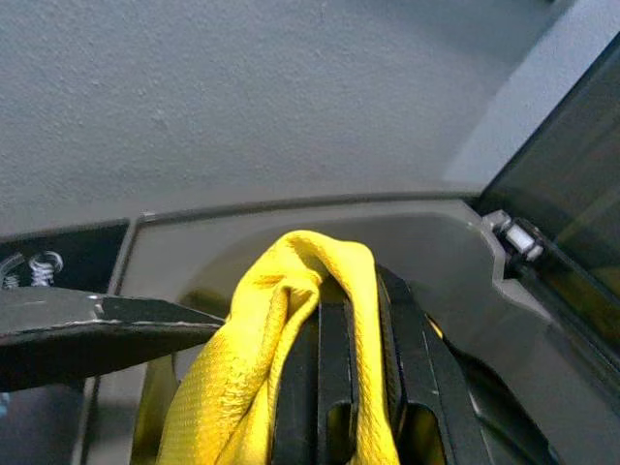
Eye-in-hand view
The distance separating the point at (563, 218) and the yellow garment at (280, 357) is roughly 26.4 centimeters.
Seen from the camera, the yellow garment at (280, 357) lies at a depth of 8.0 centimeters.
The z-distance from the camera to the point at (563, 218) is 26.9 centimeters.
The estimated distance from the point at (371, 410) to the point at (68, 233) is 14.2 centimeters.
